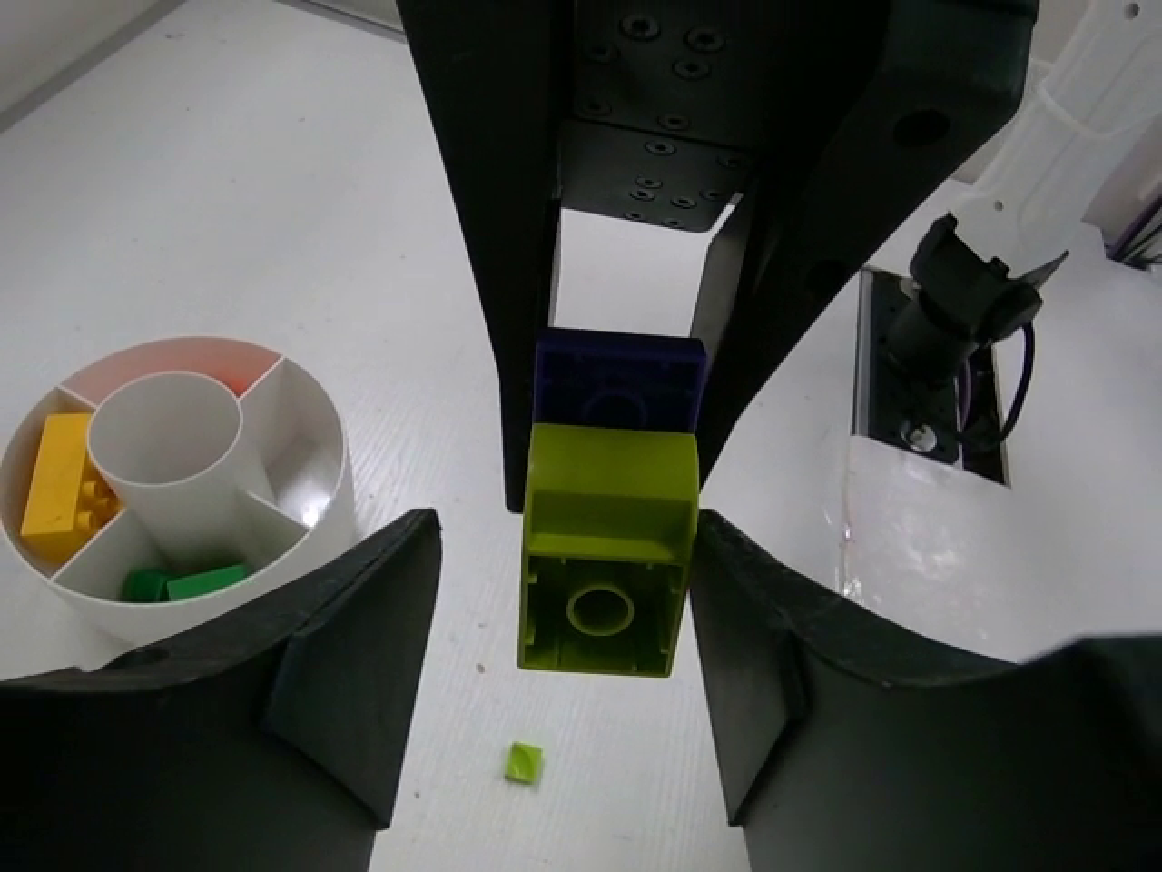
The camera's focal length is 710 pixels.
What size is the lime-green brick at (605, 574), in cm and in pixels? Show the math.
Physical span ≈ 5.0 cm
Edges: (599, 673), (616, 428)
Span in the image = √((616 - 599)² + (673 - 428)²) = 246 px
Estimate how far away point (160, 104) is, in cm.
59.9
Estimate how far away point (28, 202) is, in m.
0.51
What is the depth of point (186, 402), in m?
0.33
